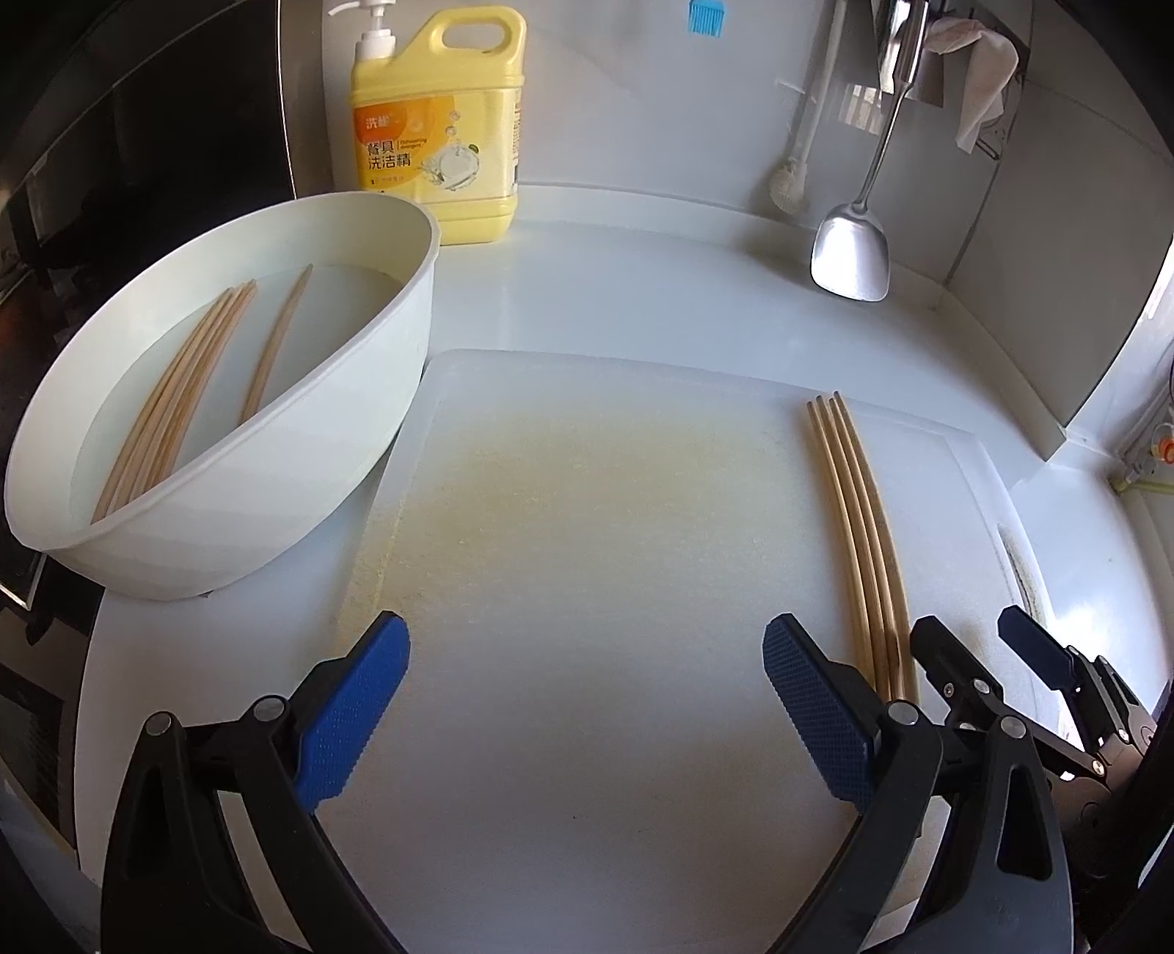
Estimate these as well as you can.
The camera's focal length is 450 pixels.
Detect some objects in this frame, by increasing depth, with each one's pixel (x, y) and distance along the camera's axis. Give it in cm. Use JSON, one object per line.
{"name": "blue plastic brush", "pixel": [338, 706], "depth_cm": 6.9}
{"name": "white cutting board", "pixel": [585, 744], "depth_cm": 12.3}
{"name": "wooden chopstick", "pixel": [864, 654], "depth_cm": 14.3}
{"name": "wooden chopstick", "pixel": [263, 372], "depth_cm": 19.0}
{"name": "metal spatula", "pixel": [850, 259], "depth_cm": 32.9}

